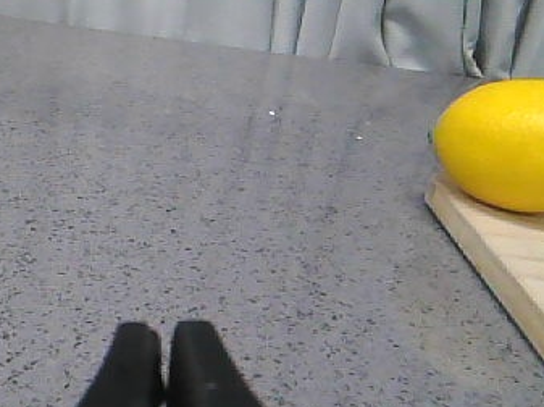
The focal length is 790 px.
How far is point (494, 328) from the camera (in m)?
0.34
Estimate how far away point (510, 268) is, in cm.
34.8
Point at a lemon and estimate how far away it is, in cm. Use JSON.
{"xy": [527, 144], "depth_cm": 37.8}
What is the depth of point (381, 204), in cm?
44.7
